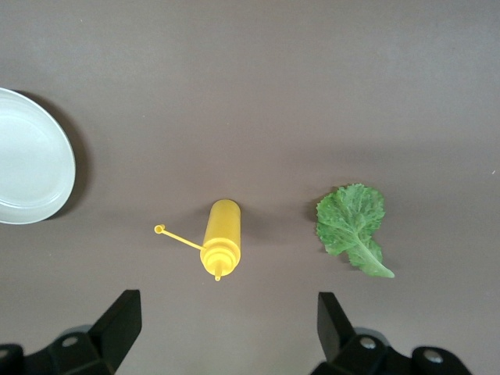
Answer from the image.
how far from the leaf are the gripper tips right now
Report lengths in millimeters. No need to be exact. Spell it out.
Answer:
Three hundred forty-nine millimetres
